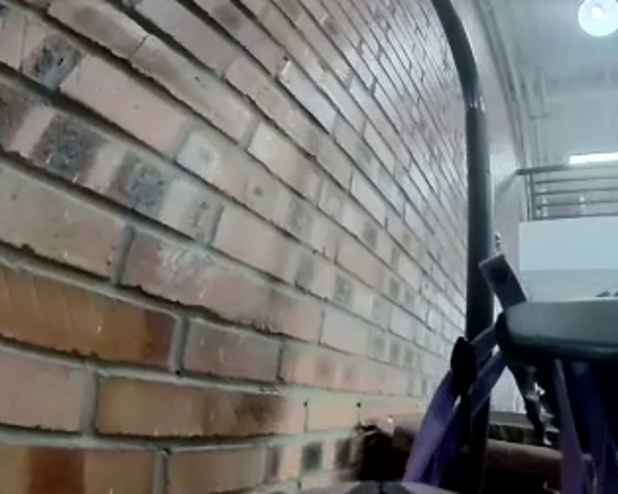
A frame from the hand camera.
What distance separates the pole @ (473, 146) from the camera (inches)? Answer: 10.8 in
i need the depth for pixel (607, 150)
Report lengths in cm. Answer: 353.4 cm
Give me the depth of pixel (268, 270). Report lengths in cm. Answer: 35.6 cm
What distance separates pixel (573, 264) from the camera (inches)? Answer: 98.2 in
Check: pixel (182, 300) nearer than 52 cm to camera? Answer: yes
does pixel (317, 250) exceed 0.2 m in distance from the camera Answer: yes
